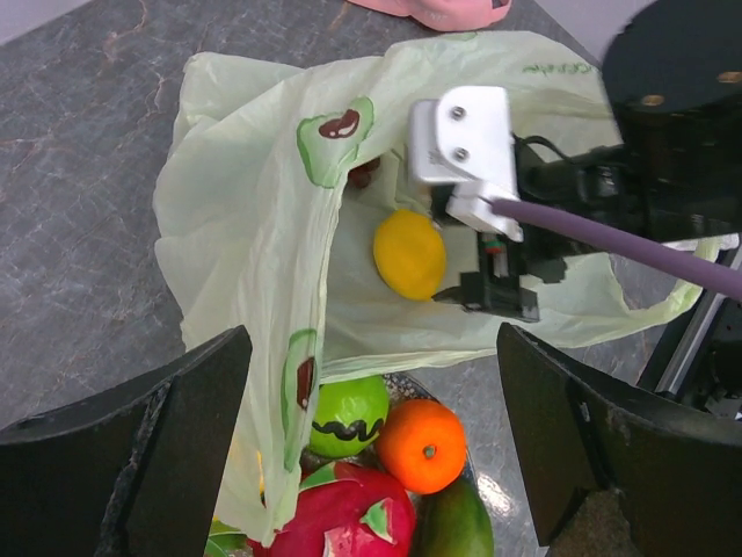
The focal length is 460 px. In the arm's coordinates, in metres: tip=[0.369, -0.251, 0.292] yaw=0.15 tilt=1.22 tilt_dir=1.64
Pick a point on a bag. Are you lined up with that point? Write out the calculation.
Bag: pixel (274, 185)
Going straight down, the gripper lands at: (302, 399)
Offset right in the picture ≈ -0.036 m
Offset up in the picture ≈ 0.085 m
Picture right, in the arm's axes = (cos(yaw), sin(yaw)) = (cos(0.15), sin(0.15)) = (0.989, 0.149)
Picture up, in the arm's axes = (-sin(yaw), cos(yaw)) = (-0.149, 0.989)
Move = offset right × picture right + offset up × picture up = -0.036 × (0.989, 0.149) + 0.085 × (-0.149, 0.989) = (-0.048, 0.079) m
Goal = tip + move = (0.369, -0.251) + (-0.048, 0.079) = (0.321, -0.172) m
Length of the move = √((-0.048)² + 0.079²) = 0.092 m
Lined up (within 0.02 m)? 0.092 ≥ 0.02, so no
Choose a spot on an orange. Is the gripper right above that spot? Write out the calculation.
Orange: pixel (421, 443)
Going straight down, the gripper lands at: (302, 399)
Offset right in the picture ≈ 0.090 m
Offset up in the picture ≈ -0.037 m
Picture right, in the arm's axes = (cos(yaw), sin(yaw)) = (cos(0.15), sin(0.15)) = (0.989, 0.149)
Picture up, in the arm's axes = (-sin(yaw), cos(yaw)) = (-0.149, 0.989)
Move = offset right × picture right + offset up × picture up = 0.090 × (0.989, 0.149) + (-0.037) × (-0.149, 0.989) = (0.095, -0.023) m
Goal = tip + move = (0.369, -0.251) + (0.095, -0.023) = (0.464, -0.274) m
Length of the move = √(0.095² + (-0.023)²) = 0.098 m
Lined up (within 0.02 m)? 0.098 ≥ 0.02, so no
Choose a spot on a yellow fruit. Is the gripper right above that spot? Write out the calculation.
Yellow fruit: pixel (408, 244)
Going straight down, the gripper lands at: (302, 399)
Offset right in the picture ≈ 0.085 m
Offset up in the picture ≈ 0.136 m
Picture right, in the arm's axes = (cos(yaw), sin(yaw)) = (cos(0.15), sin(0.15)) = (0.989, 0.149)
Picture up, in the arm's axes = (-sin(yaw), cos(yaw)) = (-0.149, 0.989)
Move = offset right × picture right + offset up × picture up = 0.085 × (0.989, 0.149) + 0.136 × (-0.149, 0.989) = (0.064, 0.147) m
Goal = tip + move = (0.369, -0.251) + (0.064, 0.147) = (0.433, -0.104) m
Length of the move = √(0.064² + 0.147²) = 0.160 m
Lined up (within 0.02 m)? 0.160 ≥ 0.02, so no
